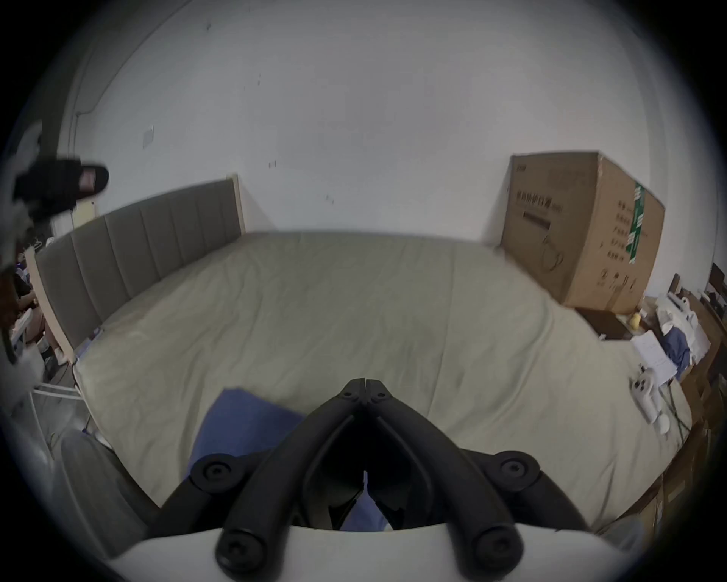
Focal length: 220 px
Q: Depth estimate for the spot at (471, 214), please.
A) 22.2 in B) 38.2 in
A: B) 38.2 in
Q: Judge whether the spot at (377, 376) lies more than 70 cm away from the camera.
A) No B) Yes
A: A) No
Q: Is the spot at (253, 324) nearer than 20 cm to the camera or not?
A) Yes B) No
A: B) No
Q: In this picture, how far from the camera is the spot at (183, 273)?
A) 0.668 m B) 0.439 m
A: A) 0.668 m
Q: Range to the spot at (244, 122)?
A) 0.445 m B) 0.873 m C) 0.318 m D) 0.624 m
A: B) 0.873 m
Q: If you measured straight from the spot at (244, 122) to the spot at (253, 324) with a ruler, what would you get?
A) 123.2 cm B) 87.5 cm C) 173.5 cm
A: A) 123.2 cm
